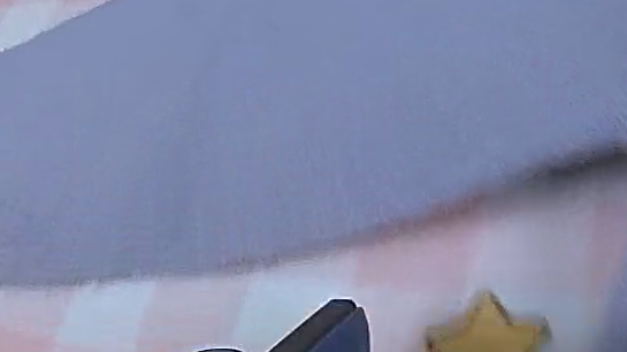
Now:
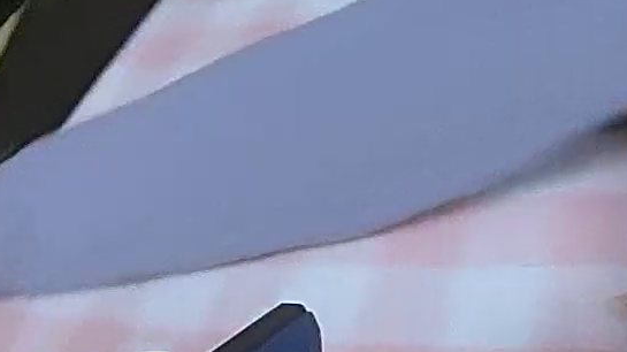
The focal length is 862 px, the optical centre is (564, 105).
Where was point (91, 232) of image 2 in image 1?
out of view
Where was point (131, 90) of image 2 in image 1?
out of view
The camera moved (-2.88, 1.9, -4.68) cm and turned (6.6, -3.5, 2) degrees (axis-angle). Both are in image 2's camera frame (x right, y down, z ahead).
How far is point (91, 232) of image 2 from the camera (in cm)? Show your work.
Match in image 1: out of view, so can't triangulate
Depth ~ 27.0 cm
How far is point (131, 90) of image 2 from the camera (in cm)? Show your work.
Match in image 1: out of view, so can't triangulate
Depth ~ 33.7 cm
